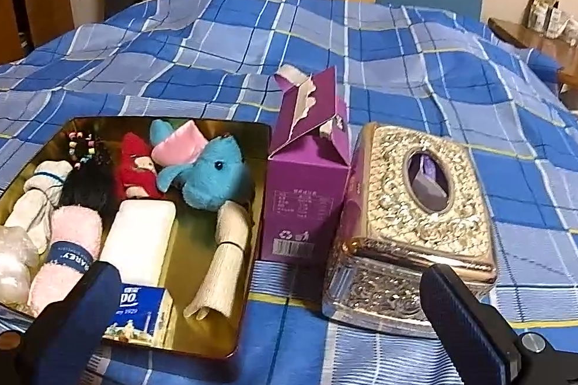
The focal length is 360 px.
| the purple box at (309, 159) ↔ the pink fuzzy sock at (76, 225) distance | 22.1 centimeters |
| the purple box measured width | 5.7 centimeters |
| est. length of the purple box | 16.3 centimeters |
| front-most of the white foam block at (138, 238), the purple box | the purple box |
